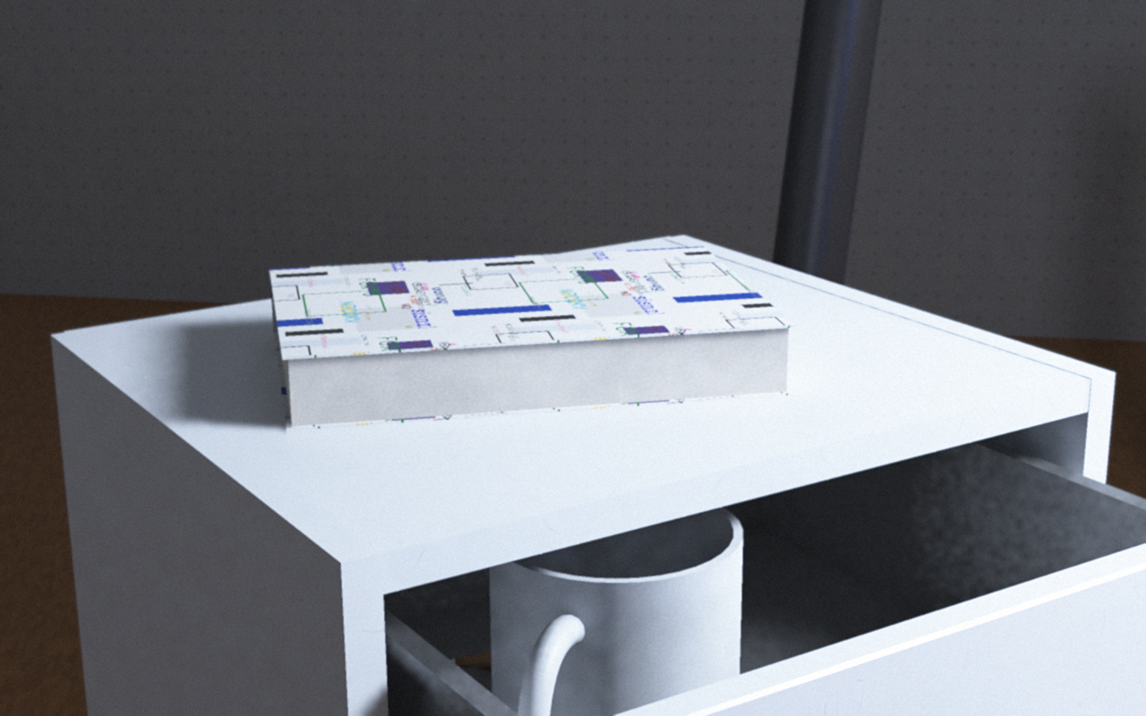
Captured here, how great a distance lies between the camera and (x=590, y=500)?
0.541 m

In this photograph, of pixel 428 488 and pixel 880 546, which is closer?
pixel 428 488

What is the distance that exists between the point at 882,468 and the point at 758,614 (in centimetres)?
8.1

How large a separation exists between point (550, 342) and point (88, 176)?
4452 mm

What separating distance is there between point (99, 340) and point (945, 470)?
1.140ft

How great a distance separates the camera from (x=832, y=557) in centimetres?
77.8

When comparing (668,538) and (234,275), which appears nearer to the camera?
(668,538)

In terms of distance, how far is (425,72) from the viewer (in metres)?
4.582

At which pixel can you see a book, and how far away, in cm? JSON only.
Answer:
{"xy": [520, 336], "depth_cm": 61.8}

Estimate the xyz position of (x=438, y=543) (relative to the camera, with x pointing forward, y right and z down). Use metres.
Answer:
(0.513, -0.040, 0.055)

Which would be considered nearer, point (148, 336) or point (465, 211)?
point (148, 336)

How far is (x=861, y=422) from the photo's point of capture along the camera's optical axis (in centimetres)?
60.9

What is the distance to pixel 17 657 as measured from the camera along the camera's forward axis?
2.808m

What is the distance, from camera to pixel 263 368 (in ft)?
2.213

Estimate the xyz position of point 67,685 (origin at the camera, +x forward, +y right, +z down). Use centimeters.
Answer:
(271.7, -78.6, 50.9)

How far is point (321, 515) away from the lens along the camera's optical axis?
530 millimetres

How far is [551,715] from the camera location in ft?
1.864

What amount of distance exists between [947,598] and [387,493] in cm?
27.7
